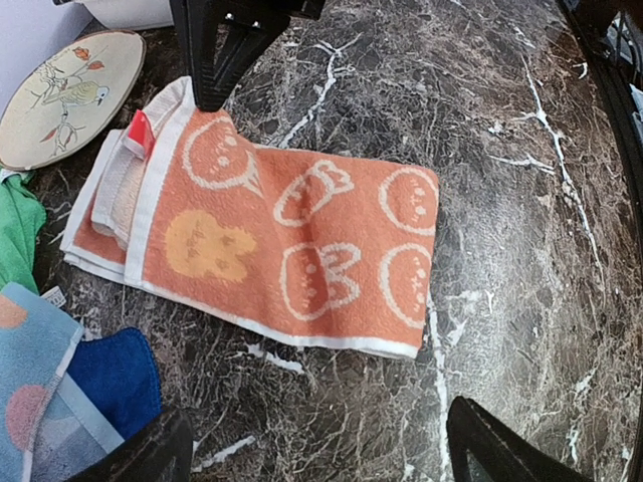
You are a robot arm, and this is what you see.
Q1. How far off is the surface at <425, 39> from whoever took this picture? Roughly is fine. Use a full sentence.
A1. The z-distance from the camera to the surface at <425, 39> is 318 millimeters.

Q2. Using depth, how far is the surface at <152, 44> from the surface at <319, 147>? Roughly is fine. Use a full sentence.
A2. The surface at <319, 147> lies at a distance from the surface at <152, 44> of about 253 millimeters.

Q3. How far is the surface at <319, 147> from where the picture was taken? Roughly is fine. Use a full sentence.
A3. Measured from the camera, the surface at <319, 147> is 265 millimeters away.

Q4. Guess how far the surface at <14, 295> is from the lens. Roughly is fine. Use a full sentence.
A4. Measured from the camera, the surface at <14, 295> is 179 millimeters away.

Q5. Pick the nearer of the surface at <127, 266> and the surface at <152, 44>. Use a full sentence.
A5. Looking at the surface at <127, 266> and the surface at <152, 44>, what sits nearer the lens is the surface at <127, 266>.

